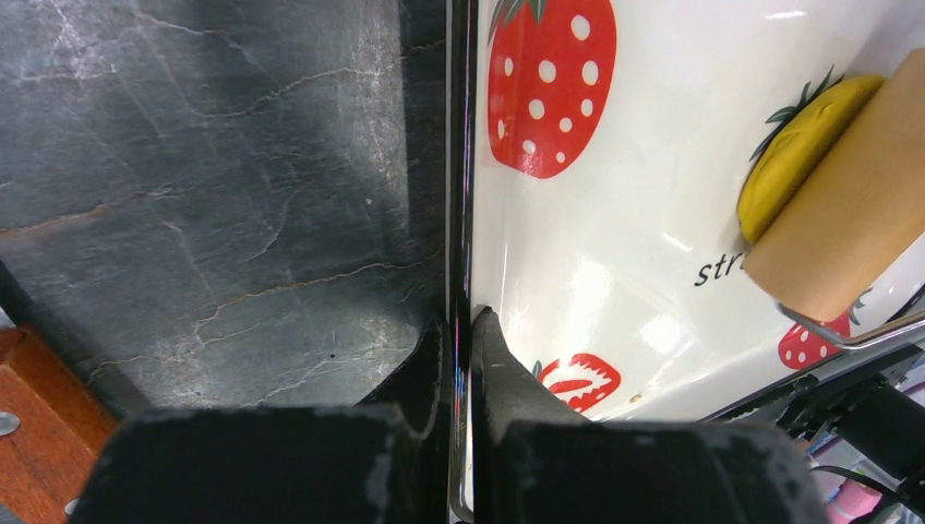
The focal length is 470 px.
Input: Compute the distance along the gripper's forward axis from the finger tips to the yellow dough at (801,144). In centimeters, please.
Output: 6.2 centimeters forward.
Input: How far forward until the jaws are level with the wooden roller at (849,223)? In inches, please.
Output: Still 1.4 inches.
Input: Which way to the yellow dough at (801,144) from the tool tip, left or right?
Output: Going by the photo, right.
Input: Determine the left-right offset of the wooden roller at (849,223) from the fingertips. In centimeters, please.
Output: Estimate: 13.8 centimeters right.
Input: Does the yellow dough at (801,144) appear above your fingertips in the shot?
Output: Yes.
